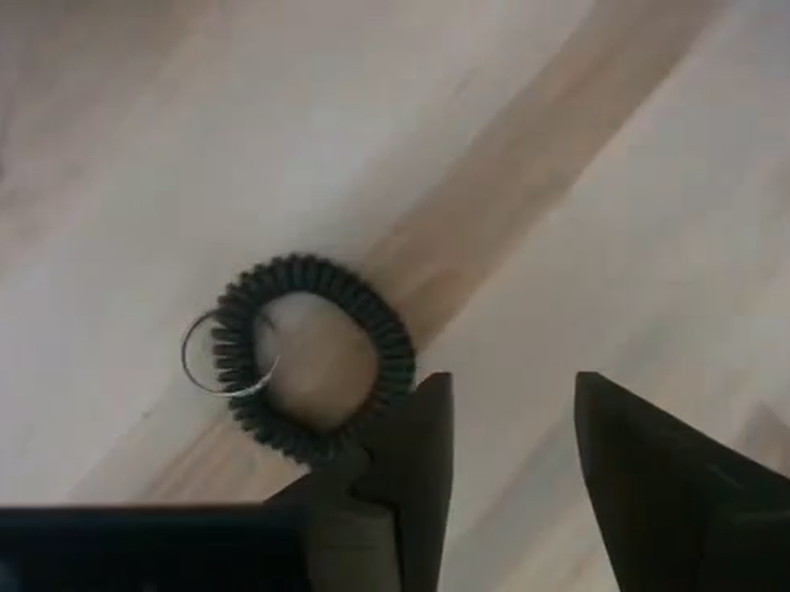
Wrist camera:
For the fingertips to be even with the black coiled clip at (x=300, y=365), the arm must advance 1.2 in.
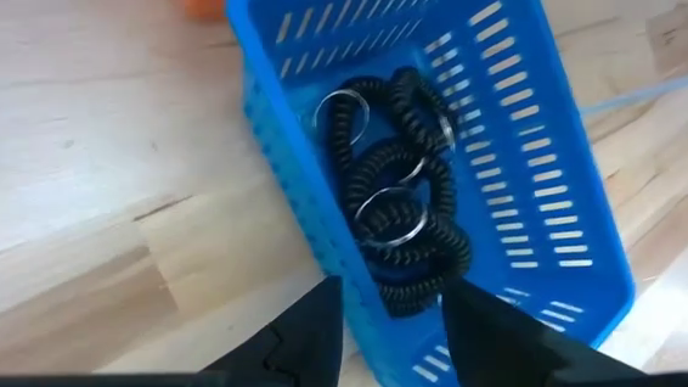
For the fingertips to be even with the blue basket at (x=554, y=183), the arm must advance 2.6 in.
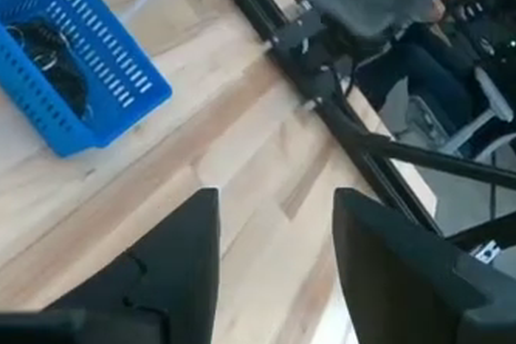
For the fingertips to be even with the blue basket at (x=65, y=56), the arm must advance 12.7 in.
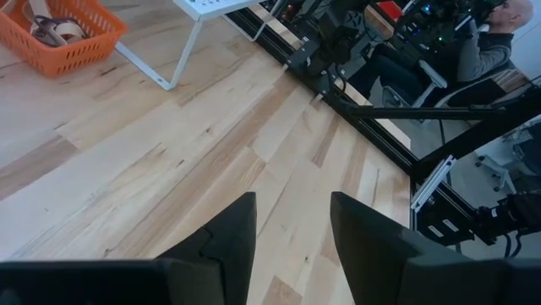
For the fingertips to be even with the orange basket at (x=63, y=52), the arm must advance 8.7 in.
